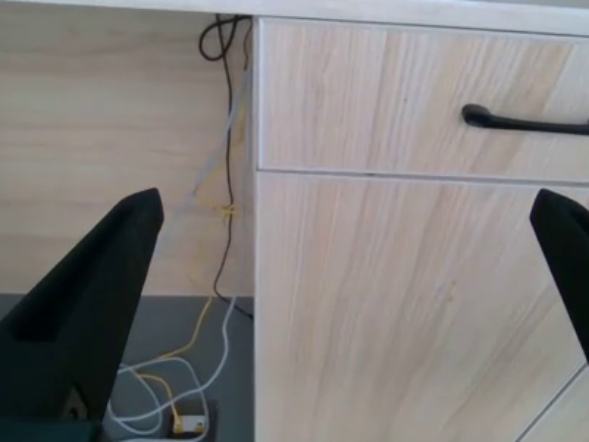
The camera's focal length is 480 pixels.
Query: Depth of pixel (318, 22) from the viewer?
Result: Depth: 0.328 meters.
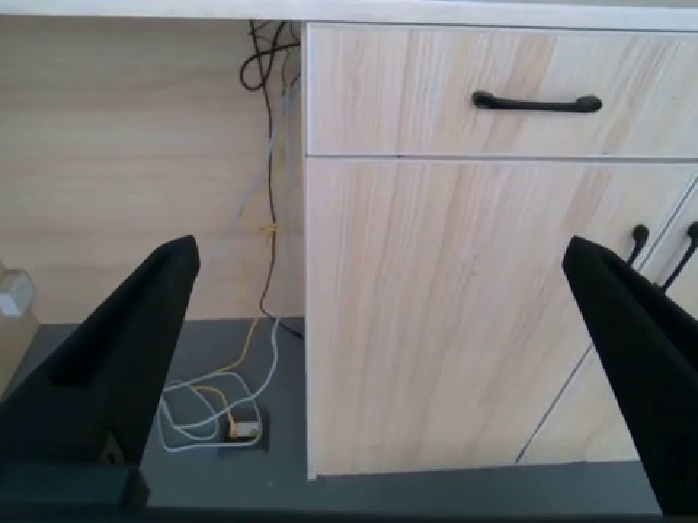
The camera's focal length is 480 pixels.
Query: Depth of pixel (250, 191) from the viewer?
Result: Depth: 1.107 meters.
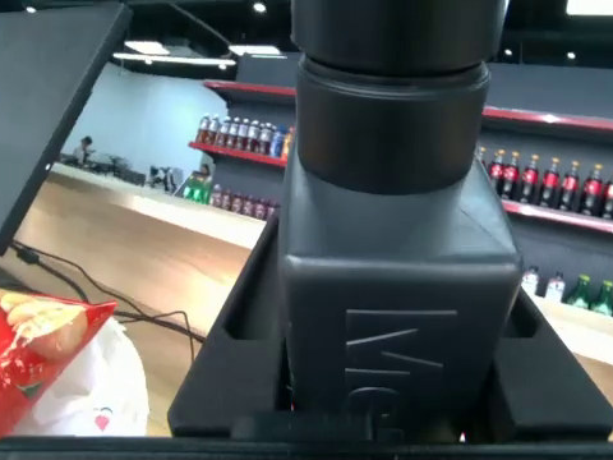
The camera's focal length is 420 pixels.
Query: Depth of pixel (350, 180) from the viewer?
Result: Depth: 0.068 meters.
